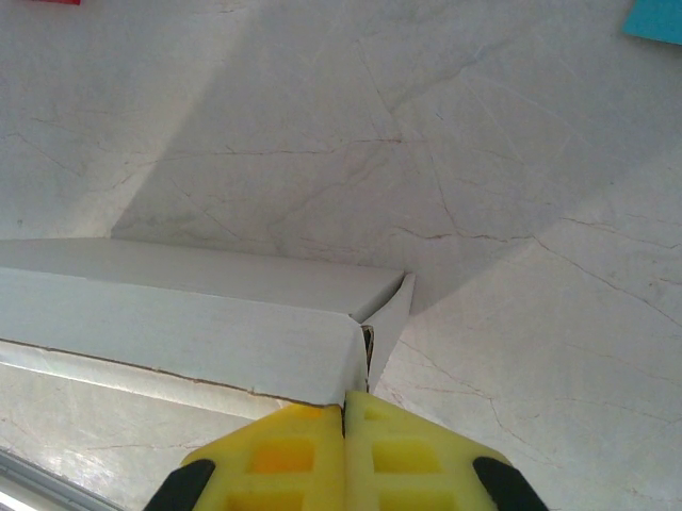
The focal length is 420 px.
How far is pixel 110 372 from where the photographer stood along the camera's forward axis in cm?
10.0

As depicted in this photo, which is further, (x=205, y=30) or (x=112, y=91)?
(x=112, y=91)

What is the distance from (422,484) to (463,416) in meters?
0.182

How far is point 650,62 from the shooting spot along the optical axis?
187mm

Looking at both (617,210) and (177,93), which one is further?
(177,93)

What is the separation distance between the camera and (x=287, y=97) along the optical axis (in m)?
0.233

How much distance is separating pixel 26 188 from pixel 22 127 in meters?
0.042

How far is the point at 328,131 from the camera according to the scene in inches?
9.00

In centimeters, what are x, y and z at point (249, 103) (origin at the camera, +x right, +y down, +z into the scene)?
(-4.9, -8.8, 23.9)

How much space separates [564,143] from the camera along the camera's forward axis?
199 mm

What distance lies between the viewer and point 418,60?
0.699 ft

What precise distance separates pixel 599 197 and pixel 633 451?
125 millimetres

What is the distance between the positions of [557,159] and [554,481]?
0.164m

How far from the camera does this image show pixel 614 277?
0.198 meters

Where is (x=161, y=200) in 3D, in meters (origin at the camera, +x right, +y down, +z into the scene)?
(-0.109, -0.035, 0.261)

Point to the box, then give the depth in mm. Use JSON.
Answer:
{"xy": [192, 319], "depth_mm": 110}

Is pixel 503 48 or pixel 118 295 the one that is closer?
pixel 118 295

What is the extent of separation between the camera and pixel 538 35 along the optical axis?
198 millimetres
